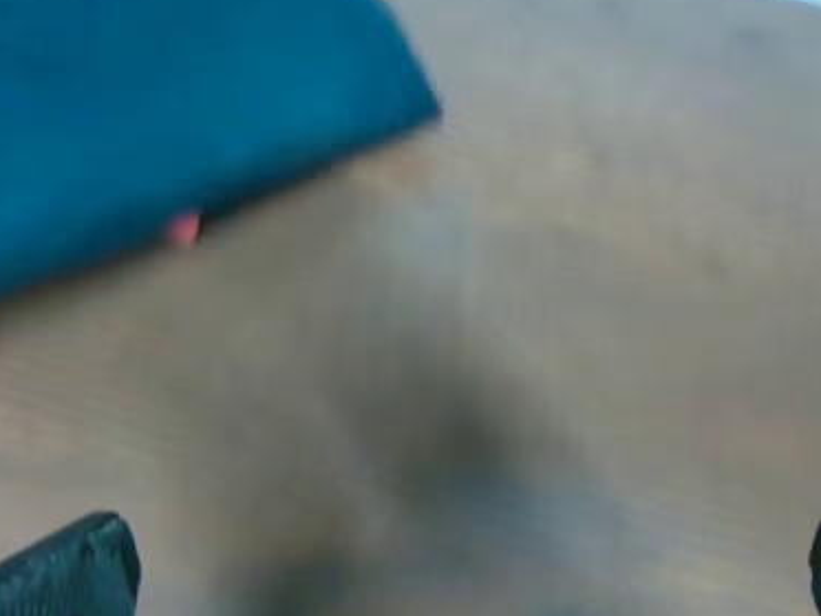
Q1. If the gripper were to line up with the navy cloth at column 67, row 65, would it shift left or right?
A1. Left

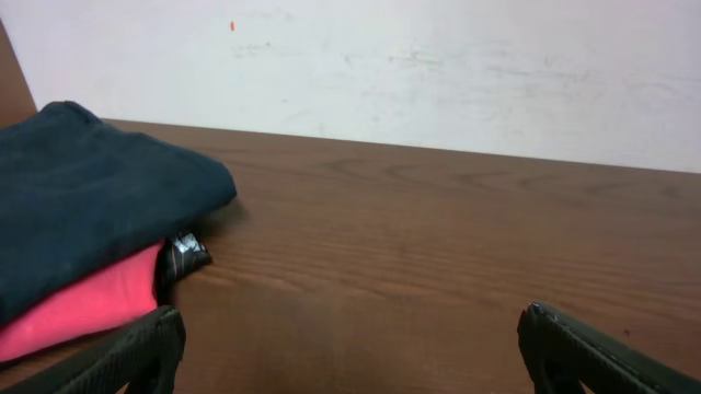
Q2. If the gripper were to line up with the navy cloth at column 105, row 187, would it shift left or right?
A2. Left

